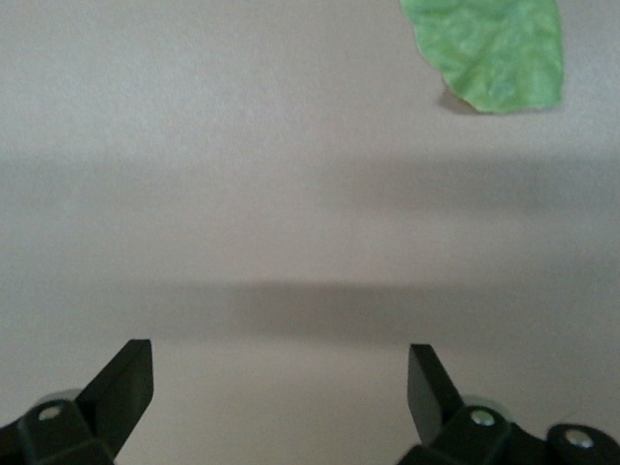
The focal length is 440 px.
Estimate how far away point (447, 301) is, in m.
0.245
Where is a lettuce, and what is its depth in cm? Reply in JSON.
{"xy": [486, 18], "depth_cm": 21.7}
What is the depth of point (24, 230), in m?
0.255
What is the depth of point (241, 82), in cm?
23.5
